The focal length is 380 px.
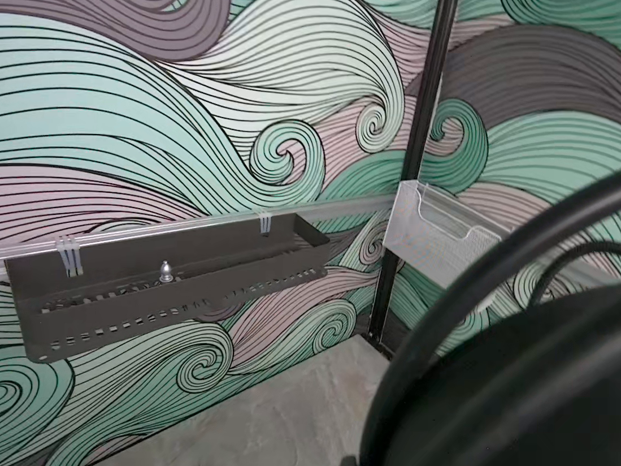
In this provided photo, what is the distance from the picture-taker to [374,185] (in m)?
0.866

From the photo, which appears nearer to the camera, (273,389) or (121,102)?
(121,102)

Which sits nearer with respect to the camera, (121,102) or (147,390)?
(121,102)

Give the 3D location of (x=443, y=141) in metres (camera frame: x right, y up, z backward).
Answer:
(0.300, 0.190, -0.826)

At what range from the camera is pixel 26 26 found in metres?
0.468

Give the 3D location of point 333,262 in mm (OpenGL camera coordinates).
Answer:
(59, -67, -895)

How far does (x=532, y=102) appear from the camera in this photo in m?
0.660

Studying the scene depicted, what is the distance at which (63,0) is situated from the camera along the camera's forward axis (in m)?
0.475

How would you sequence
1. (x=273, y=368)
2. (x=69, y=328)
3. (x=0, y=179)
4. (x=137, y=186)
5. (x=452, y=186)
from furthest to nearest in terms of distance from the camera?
1. (x=273, y=368)
2. (x=452, y=186)
3. (x=137, y=186)
4. (x=0, y=179)
5. (x=69, y=328)

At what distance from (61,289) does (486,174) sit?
2.425ft

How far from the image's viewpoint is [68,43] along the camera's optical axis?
0.491 m

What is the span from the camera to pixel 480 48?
28.70 inches

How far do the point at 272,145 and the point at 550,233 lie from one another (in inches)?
25.57

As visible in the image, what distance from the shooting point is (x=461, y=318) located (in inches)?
2.67

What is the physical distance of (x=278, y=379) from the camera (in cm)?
88.6

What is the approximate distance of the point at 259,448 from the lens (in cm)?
73.2

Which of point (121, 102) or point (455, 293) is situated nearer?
point (455, 293)

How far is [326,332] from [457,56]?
674 millimetres

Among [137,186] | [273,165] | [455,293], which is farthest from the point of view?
[273,165]

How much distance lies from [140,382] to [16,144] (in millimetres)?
418

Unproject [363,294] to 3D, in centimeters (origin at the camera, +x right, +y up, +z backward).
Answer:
(14.6, -15.9, -101.4)

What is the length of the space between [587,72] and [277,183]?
557 mm

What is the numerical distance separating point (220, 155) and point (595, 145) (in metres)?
0.619
